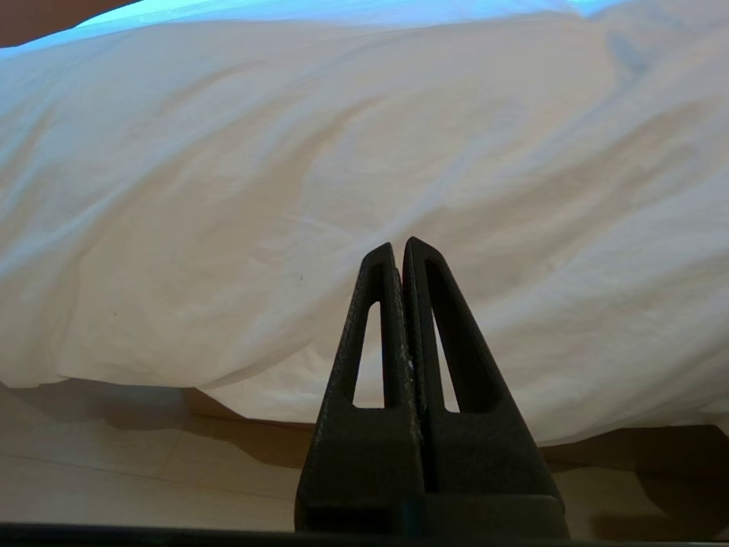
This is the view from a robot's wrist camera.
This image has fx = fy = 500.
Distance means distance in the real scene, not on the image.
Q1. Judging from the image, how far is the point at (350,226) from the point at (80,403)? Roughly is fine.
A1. Taking depth into account, the point at (350,226) and the point at (80,403) are 762 millimeters apart.

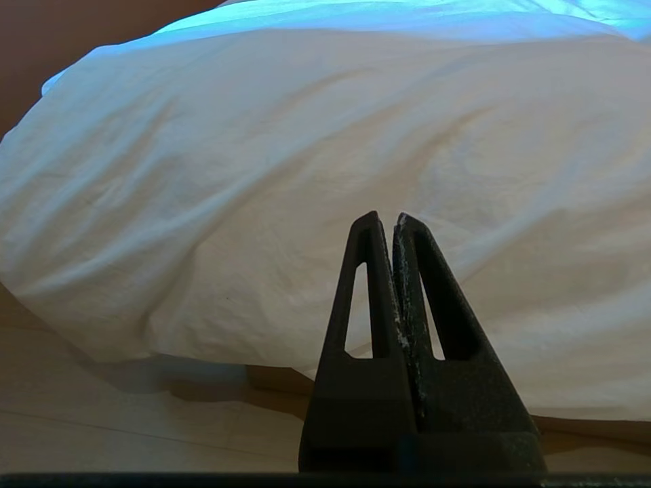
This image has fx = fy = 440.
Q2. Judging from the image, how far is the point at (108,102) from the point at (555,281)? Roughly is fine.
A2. Taking depth into account, the point at (108,102) and the point at (555,281) are 556 millimeters apart.

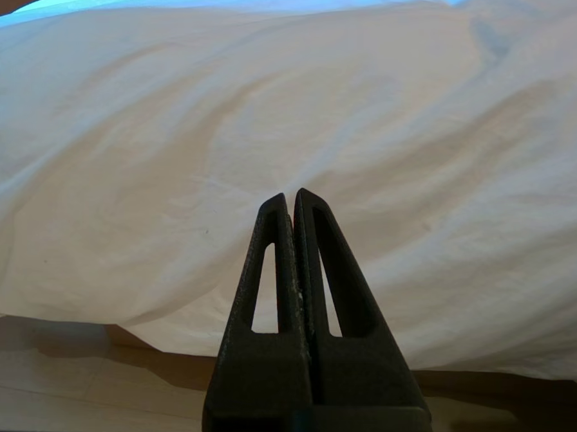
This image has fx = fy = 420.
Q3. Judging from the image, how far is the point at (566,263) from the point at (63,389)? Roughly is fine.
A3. Taking depth into account, the point at (566,263) and the point at (63,389) are 850 millimeters apart.

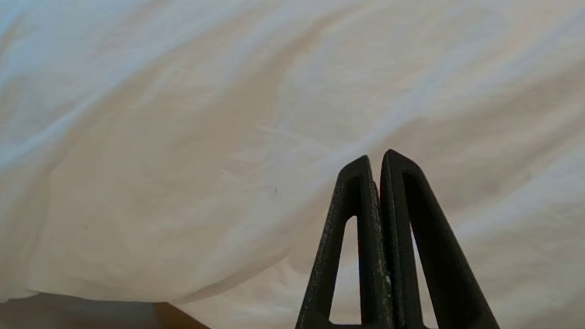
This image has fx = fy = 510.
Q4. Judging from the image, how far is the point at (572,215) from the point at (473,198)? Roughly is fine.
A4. Taking depth into account, the point at (572,215) and the point at (473,198) are 79 millimeters apart.

